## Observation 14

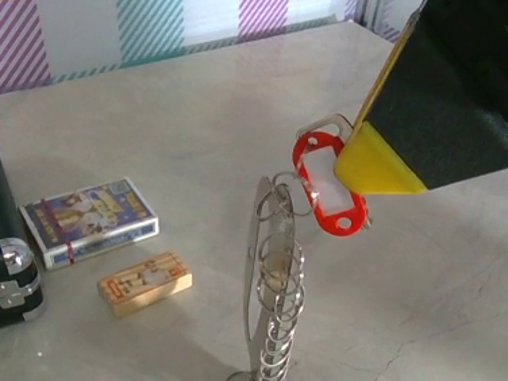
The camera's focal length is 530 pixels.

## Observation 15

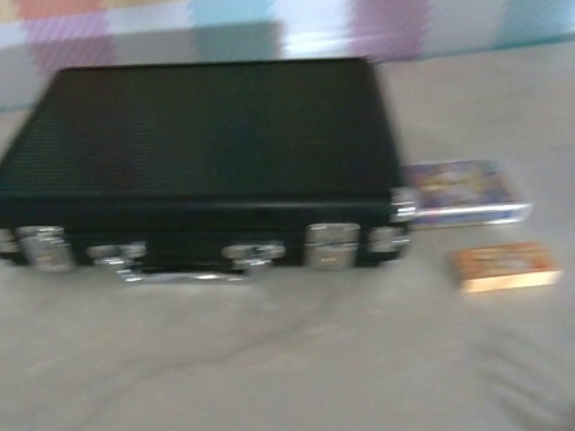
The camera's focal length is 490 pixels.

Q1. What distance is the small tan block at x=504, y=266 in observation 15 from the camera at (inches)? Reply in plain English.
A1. Somewhere near 13.0 inches.

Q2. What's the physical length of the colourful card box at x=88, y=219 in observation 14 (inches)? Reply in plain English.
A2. around 3.3 inches

